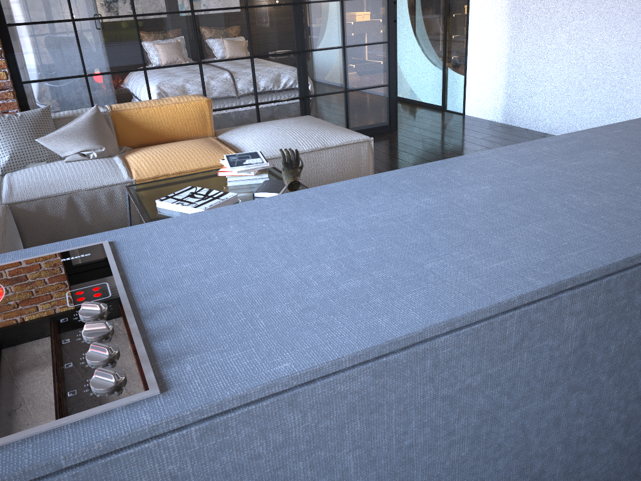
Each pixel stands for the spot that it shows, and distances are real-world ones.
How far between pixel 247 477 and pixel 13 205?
2.74 m

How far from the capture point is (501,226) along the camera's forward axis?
99 cm

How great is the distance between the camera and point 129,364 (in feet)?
2.20

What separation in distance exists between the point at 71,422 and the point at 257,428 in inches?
7.8

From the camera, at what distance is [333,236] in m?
0.99

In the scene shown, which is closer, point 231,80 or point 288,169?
point 288,169

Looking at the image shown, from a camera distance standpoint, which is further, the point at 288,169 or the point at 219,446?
the point at 288,169

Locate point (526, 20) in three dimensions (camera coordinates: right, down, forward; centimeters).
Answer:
(179, -194, 482)

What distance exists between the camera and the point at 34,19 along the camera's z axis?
3773 millimetres

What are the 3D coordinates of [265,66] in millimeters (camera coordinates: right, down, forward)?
(-456, -1466, 4573)

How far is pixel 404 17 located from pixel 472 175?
5687 mm

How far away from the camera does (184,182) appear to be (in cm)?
285

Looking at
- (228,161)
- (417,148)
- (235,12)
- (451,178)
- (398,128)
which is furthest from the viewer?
(398,128)

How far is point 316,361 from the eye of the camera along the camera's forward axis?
66cm

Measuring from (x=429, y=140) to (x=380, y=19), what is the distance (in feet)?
3.77

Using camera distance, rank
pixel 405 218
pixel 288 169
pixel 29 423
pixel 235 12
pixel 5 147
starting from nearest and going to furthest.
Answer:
pixel 29 423 → pixel 405 218 → pixel 288 169 → pixel 5 147 → pixel 235 12

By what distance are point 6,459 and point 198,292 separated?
343mm

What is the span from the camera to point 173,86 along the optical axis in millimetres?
4314

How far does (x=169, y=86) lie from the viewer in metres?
4.30

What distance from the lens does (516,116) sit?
204 inches

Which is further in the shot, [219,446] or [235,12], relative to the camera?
[235,12]

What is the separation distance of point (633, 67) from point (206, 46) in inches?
125

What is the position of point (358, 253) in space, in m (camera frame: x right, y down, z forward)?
(0.06, 0.02, 0.92)
